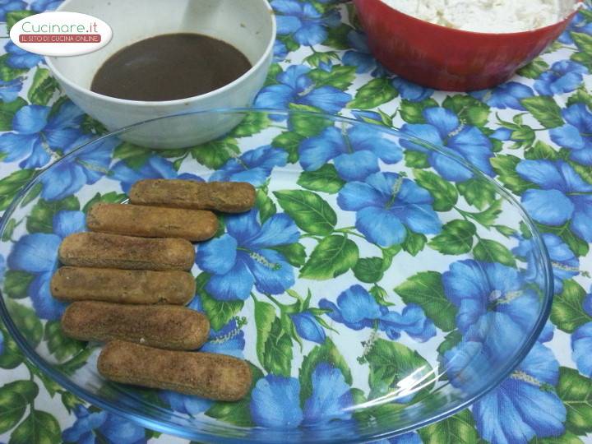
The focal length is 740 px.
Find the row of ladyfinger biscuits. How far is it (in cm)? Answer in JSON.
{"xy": [150, 281], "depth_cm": 54.6}
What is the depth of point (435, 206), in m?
0.615
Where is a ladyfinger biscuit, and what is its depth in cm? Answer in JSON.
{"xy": [175, 370], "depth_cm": 50.8}
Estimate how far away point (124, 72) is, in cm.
64.9
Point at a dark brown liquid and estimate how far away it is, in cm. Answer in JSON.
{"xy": [169, 67], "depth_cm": 65.3}
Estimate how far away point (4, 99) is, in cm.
68.5
